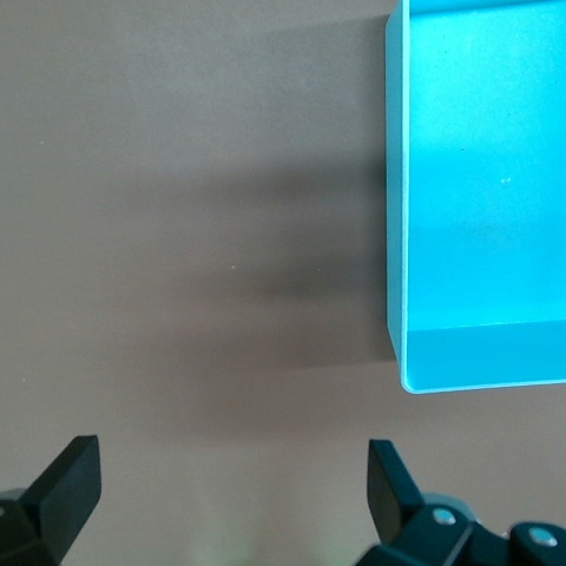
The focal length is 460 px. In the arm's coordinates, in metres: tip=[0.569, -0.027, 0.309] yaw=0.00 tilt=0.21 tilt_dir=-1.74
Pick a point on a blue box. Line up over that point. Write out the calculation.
Blue box: pixel (515, 126)
Where the gripper would land: (264, 244)
Offset right in the picture ≈ 0.231 m
Offset up in the picture ≈ 0.111 m
Picture right, in the arm's axes = (cos(yaw), sin(yaw)) = (cos(0.00), sin(0.00)) = (1.000, 0.000)
Picture up, in the arm's axes = (-sin(yaw), cos(yaw)) = (0.000, 1.000)
Move = offset right × picture right + offset up × picture up = 0.231 × (1.000, 0.000) + 0.111 × (0.000, 1.000) = (0.231, 0.111) m
Target = tip + move = (0.569, -0.027) + (0.231, 0.111) = (0.800, 0.084) m
Length of the move = √(0.231² + 0.111²) = 0.256 m
Already lined up (within 0.02 m)? 0.256 ≥ 0.02, so no
